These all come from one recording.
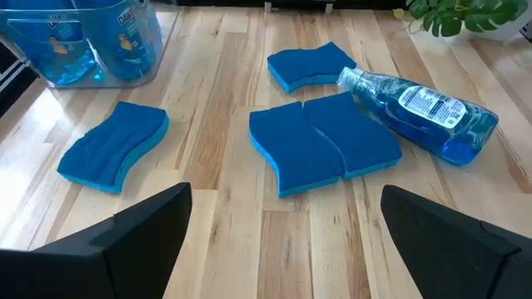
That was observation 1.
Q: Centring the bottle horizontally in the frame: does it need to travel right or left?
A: Left
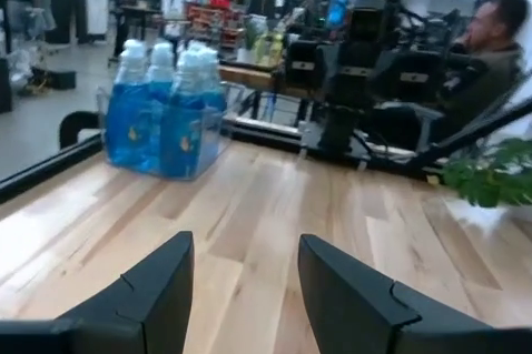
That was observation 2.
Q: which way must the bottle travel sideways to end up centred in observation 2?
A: Right
